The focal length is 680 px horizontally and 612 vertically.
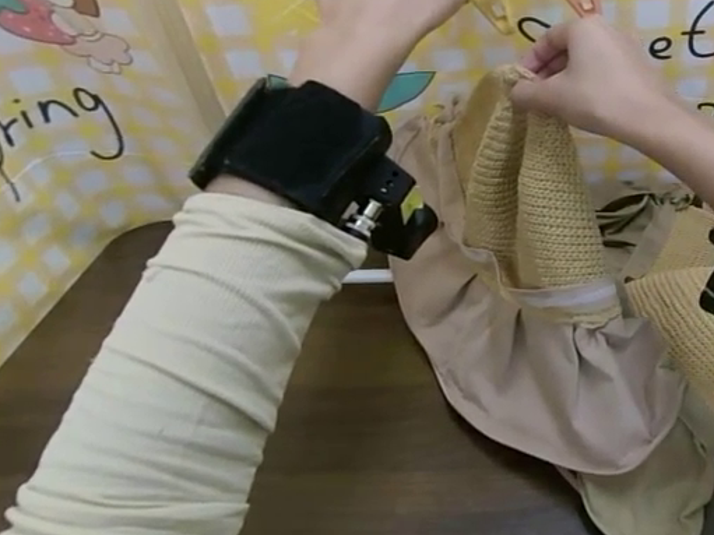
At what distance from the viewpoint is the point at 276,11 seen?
518mm

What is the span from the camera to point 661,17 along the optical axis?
1.486 ft

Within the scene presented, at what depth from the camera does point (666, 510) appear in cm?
40.5

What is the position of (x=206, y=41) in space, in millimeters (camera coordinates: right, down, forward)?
(-108, -189, 550)

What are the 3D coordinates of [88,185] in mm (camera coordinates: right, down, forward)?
(-243, -91, 754)

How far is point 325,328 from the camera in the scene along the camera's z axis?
595 millimetres

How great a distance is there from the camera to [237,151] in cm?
27.6

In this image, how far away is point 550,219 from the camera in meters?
0.371

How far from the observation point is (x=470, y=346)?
49.8 cm

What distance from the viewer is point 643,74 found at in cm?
30.1

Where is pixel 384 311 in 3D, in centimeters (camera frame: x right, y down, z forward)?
(2.4, 4.1, 59.1)

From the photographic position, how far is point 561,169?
1.195 ft
